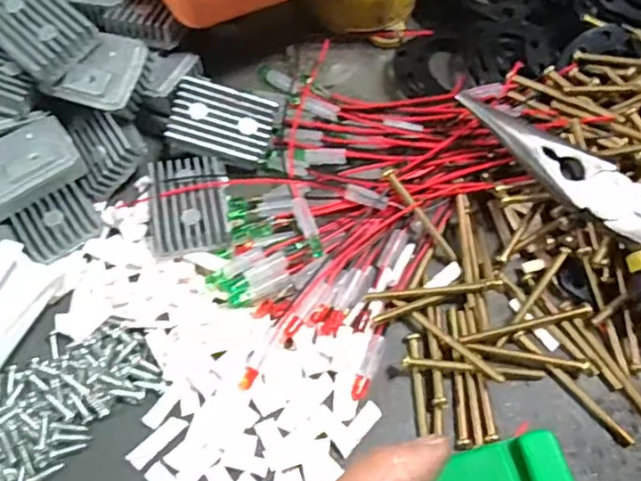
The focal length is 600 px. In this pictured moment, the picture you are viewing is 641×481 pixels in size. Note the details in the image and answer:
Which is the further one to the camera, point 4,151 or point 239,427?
point 4,151

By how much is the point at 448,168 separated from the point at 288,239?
0.08m

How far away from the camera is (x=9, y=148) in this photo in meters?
0.27

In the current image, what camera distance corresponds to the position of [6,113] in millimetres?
269

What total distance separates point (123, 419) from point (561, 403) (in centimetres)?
17.1

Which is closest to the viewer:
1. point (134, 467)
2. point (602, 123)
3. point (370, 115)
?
point (134, 467)

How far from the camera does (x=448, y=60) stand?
1.028 ft

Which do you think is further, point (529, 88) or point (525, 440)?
point (529, 88)

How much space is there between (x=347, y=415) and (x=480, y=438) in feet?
0.17

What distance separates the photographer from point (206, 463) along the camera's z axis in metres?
0.23

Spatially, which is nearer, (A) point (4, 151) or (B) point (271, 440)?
(B) point (271, 440)

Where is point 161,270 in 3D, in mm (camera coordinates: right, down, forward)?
(-68, 13, 258)

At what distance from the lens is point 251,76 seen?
0.32 meters

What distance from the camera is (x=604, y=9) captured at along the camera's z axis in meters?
0.30

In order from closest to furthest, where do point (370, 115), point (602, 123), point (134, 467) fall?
point (134, 467) → point (602, 123) → point (370, 115)

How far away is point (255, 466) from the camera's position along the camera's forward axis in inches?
8.86

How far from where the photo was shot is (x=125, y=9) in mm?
277

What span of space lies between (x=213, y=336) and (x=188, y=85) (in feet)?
0.38

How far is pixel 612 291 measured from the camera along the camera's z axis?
249 millimetres

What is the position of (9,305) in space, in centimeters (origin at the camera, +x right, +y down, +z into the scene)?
(-12.7, 2.6, 24.6)

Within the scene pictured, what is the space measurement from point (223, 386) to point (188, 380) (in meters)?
0.01

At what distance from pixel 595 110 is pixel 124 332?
22.2cm

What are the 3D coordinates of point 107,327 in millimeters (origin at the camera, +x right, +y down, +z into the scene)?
(-88, 36, 249)
